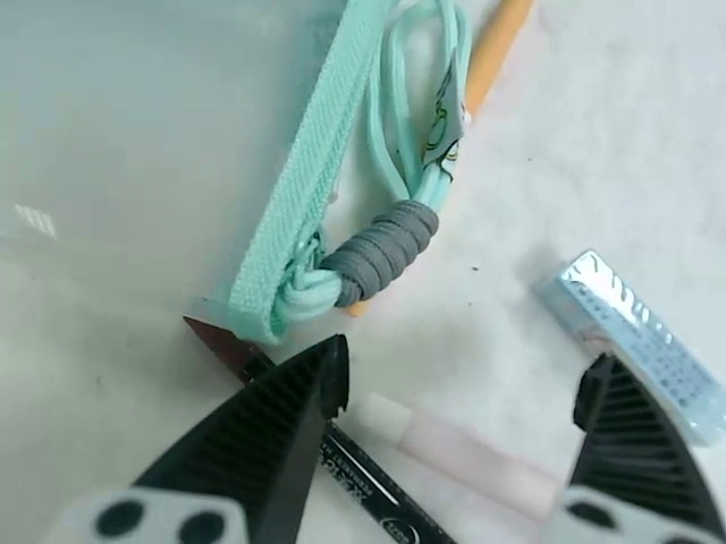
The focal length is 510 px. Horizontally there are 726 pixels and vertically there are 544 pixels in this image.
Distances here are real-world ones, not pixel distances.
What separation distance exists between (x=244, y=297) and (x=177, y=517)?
55mm

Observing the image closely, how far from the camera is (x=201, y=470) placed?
83 millimetres

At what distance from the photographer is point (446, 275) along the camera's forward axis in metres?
0.162

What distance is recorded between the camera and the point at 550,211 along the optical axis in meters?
0.169

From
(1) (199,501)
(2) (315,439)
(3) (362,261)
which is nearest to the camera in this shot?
(1) (199,501)

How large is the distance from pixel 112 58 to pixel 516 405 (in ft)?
0.582

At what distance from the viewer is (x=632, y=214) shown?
0.170 meters

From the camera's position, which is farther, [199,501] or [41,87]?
[41,87]

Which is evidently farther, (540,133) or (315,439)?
(540,133)

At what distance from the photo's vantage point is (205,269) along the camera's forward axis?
160 mm

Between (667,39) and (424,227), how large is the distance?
0.419 feet

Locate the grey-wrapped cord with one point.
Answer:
[380, 255]

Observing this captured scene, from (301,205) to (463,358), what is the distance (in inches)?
2.70

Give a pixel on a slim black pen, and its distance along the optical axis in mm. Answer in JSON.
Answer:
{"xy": [363, 482], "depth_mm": 136}

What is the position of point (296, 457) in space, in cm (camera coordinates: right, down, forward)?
(-1.4, 3.4, 9.5)

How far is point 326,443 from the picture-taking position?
138 mm

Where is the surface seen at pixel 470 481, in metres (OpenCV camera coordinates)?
(0.027, 0.058, 0.143)

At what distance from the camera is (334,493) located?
0.472ft

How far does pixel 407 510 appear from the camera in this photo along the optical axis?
0.445 ft
